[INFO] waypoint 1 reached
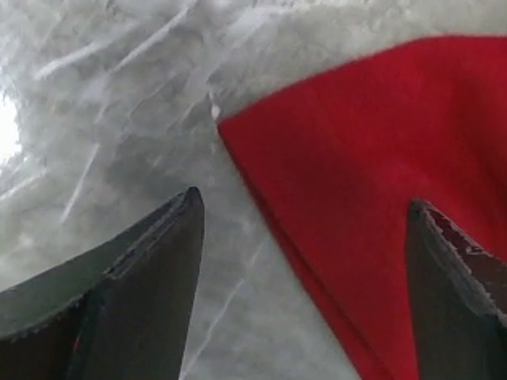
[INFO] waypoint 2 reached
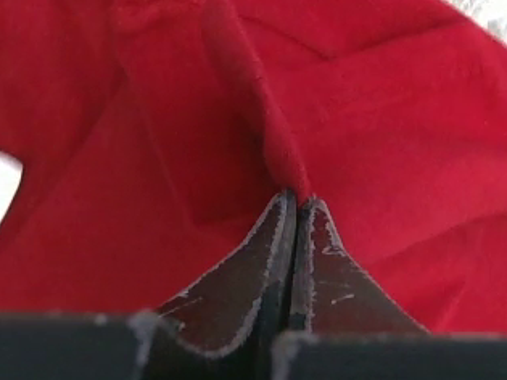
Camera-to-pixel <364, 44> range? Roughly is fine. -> approximately 25 centimeters
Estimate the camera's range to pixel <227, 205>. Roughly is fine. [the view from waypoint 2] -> approximately 23 centimeters
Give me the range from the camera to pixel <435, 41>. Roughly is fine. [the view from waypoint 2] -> approximately 26 centimeters
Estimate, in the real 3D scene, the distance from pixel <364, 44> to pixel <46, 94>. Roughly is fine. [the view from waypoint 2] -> approximately 12 centimeters
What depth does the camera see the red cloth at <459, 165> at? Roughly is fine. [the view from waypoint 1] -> approximately 16 centimeters
